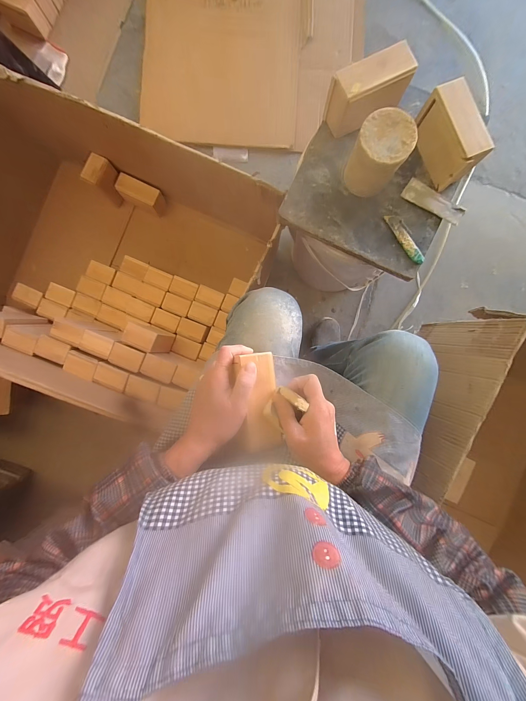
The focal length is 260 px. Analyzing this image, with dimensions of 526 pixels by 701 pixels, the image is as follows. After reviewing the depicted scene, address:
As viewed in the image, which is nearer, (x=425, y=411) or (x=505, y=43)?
(x=425, y=411)

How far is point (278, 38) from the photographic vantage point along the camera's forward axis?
32.77 inches

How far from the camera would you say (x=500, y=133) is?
0.833 meters

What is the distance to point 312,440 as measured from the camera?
313 mm

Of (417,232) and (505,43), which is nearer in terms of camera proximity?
(417,232)

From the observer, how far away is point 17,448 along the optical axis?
90.2cm

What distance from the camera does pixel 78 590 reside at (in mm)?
163

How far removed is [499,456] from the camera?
846 millimetres

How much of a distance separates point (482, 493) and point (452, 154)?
100.3cm

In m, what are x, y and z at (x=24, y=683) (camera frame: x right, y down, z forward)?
(-0.115, 0.161, 0.126)

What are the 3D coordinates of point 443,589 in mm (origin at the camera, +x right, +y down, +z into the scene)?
(131, 174, 189)

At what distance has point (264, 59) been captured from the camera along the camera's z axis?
83.9 centimetres

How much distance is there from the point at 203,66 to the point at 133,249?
2.065ft

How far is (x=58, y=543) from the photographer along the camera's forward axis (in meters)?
0.249

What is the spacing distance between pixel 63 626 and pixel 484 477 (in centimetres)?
115.3

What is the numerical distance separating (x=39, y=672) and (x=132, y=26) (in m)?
1.439

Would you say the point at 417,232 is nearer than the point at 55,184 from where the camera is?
Yes

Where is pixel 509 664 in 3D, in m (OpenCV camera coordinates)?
(0.144, 0.183, 0.152)

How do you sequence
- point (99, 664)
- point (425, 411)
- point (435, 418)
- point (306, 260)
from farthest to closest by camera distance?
1. point (306, 260)
2. point (435, 418)
3. point (425, 411)
4. point (99, 664)

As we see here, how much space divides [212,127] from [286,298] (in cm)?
77.7

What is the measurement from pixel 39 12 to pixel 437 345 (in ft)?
4.899

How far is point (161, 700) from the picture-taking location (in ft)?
0.436

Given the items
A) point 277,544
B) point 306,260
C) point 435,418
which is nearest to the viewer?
point 277,544
